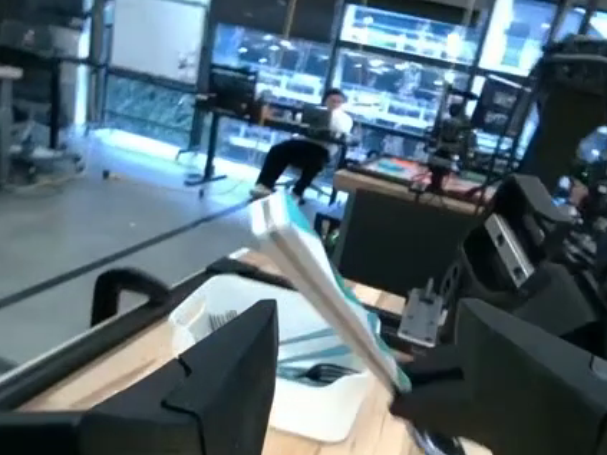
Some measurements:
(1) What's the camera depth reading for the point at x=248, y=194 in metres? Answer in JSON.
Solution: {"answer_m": 4.5}
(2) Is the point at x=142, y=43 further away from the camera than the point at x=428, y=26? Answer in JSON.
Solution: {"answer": true}
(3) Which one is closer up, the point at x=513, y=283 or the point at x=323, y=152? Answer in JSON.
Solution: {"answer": "point at x=513, y=283"}
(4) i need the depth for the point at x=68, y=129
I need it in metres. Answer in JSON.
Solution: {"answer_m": 4.9}
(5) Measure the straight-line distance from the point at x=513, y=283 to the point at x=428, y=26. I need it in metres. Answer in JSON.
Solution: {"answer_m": 4.5}
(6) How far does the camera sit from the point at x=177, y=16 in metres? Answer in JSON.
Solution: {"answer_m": 4.8}
